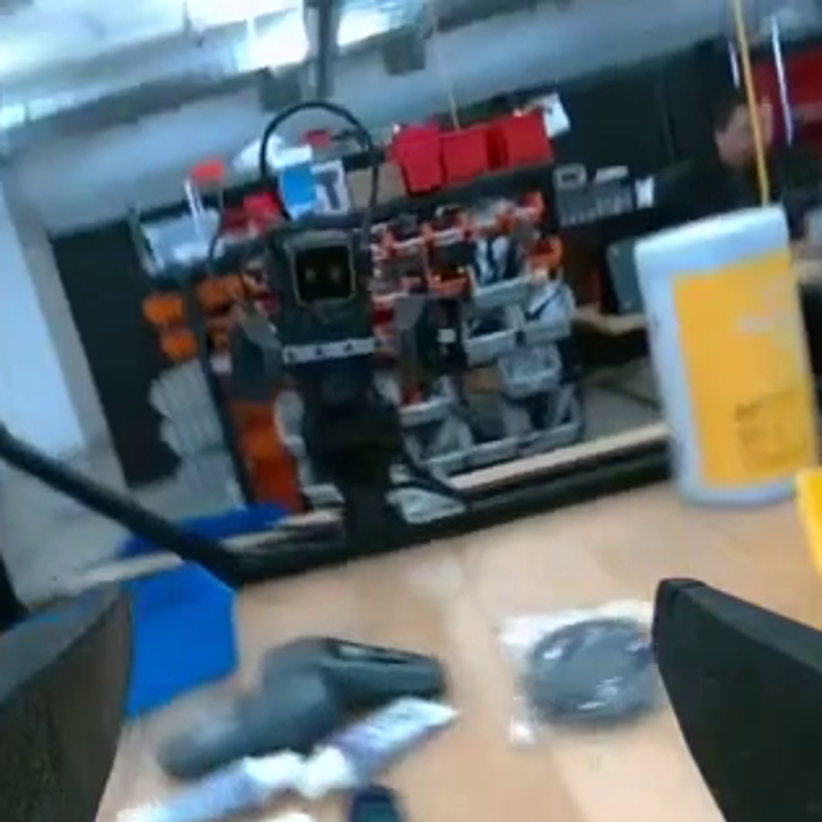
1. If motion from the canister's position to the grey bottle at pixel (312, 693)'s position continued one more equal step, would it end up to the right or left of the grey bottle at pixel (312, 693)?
Left
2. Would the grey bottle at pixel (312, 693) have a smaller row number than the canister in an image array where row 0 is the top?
No
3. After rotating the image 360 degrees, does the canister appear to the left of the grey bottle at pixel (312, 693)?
No
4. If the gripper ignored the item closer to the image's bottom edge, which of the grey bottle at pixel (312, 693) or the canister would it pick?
The canister
